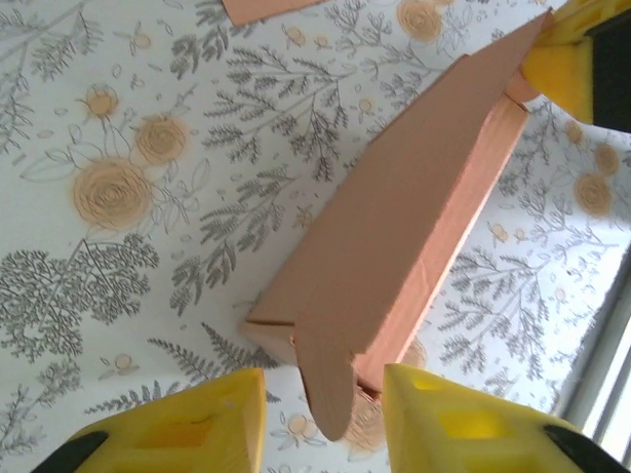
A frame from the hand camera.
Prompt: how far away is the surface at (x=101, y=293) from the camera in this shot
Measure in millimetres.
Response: Looks like 209 millimetres.

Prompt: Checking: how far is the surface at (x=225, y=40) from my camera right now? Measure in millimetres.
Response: I'd say 261 millimetres.

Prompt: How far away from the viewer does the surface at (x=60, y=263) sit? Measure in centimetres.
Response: Estimated at 20.7 centimetres.

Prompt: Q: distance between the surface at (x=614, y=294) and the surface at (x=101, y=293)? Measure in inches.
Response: I get 14.4 inches.

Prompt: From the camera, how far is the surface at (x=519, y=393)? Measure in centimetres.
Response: Maybe 27.0 centimetres.

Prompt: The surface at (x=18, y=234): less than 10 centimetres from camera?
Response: No

